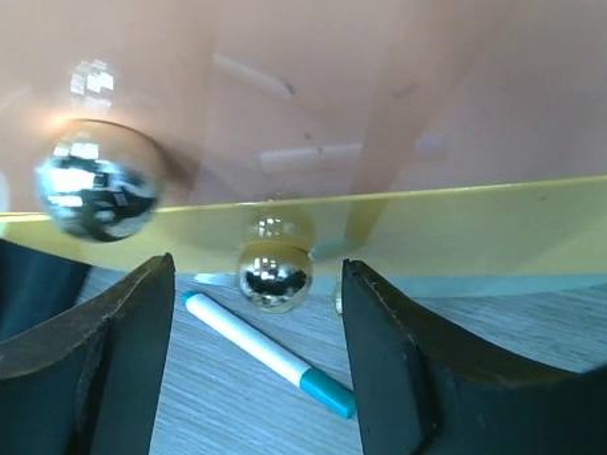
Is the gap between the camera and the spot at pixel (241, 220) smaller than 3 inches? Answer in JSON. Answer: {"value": false}
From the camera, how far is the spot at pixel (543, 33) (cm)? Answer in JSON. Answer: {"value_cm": 7.6}
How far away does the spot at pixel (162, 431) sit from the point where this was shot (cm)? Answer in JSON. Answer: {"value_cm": 30.9}
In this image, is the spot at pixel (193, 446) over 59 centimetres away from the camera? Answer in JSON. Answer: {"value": false}
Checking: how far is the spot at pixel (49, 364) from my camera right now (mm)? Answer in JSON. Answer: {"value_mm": 71}
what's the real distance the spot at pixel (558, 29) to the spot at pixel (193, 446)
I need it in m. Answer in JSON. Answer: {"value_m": 0.290}
